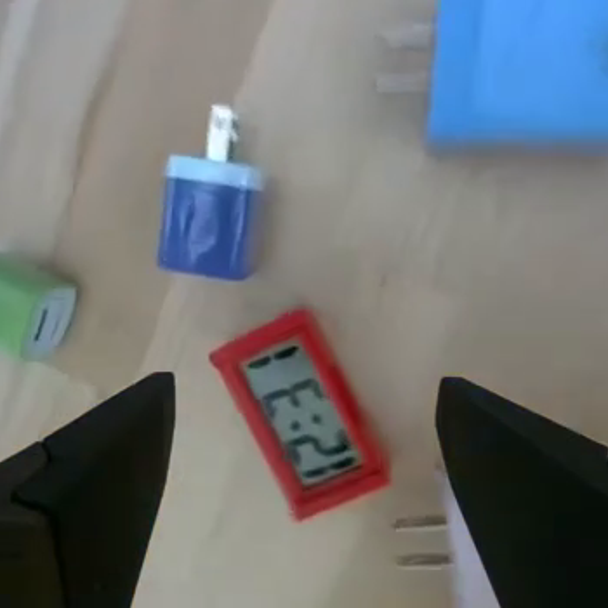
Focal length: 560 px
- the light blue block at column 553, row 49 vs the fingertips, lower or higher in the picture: higher
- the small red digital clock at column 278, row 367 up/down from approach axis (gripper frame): down 1 inch
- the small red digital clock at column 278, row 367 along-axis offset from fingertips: 3 inches
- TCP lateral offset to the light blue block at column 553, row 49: right 3 inches
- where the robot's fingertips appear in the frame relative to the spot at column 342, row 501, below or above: above
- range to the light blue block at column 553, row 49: 6 inches
